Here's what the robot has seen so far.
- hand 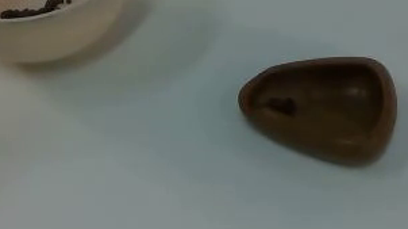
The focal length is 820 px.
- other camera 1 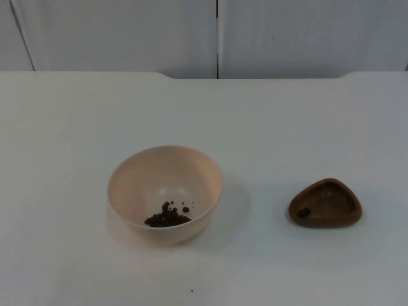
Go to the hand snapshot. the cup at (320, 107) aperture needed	6.5 centimeters
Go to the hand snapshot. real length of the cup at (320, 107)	9.3 centimeters
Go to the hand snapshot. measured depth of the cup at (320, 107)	51.4 centimeters
